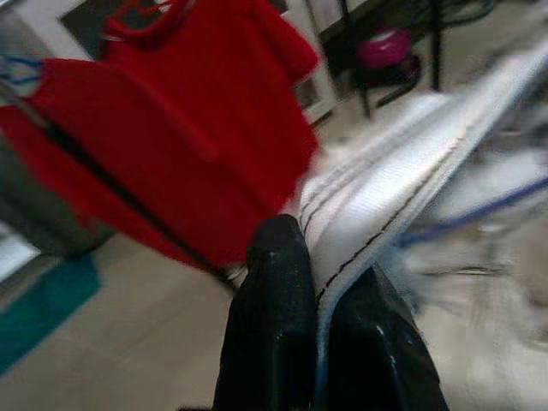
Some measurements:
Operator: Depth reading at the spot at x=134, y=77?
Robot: 19.3 in.
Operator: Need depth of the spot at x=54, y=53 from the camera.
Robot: 33.6 in.
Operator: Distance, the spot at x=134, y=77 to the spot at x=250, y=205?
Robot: 16.3 in.
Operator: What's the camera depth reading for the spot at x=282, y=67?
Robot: 24.3 in.
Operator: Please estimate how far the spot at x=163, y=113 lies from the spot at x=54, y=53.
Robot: 21.2 in.
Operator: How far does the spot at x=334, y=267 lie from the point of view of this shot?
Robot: 2.7 in.
